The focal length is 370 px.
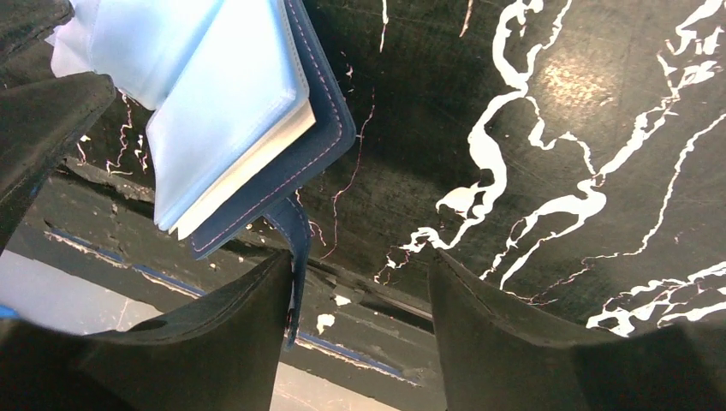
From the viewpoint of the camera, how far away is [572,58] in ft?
0.41

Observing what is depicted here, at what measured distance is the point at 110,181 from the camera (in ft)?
0.82

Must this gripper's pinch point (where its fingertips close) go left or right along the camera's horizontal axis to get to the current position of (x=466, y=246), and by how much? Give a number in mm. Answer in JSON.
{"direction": "right", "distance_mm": 54}

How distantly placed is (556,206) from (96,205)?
293 mm

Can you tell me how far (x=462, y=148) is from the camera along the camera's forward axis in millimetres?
156

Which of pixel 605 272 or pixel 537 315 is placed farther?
pixel 605 272

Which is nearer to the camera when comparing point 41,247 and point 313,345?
point 313,345

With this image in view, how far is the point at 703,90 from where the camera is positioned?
0.396 ft

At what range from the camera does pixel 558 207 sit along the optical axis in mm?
161

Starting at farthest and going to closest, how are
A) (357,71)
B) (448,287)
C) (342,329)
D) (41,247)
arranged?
(41,247), (342,329), (357,71), (448,287)

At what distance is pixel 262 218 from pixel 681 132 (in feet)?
0.64

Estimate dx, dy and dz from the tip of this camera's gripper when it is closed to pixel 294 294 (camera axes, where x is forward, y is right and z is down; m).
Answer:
(0.003, -0.027, 0.016)

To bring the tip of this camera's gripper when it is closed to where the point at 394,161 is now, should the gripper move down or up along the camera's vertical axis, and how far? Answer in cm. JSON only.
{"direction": "up", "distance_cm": 4.1}

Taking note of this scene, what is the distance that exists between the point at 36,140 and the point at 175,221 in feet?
0.17

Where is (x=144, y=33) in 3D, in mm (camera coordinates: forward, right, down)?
(144, -86, -69)

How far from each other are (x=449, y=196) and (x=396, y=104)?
0.164ft

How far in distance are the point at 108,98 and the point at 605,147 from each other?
7.55 inches

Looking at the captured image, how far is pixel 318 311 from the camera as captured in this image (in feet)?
0.88

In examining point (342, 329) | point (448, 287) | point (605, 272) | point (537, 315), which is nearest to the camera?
point (537, 315)

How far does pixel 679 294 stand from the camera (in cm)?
17.3

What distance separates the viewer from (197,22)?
0.457 ft

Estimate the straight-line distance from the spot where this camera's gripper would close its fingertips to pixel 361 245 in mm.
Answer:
61

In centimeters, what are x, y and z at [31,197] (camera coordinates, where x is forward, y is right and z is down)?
(12.7, -11.5, -0.4)

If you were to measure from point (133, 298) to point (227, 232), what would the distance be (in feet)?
0.79

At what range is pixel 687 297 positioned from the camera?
0.17 m

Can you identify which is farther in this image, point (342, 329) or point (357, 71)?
point (342, 329)

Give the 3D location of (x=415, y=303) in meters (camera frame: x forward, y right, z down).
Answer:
(0.231, 0.032, 0.059)
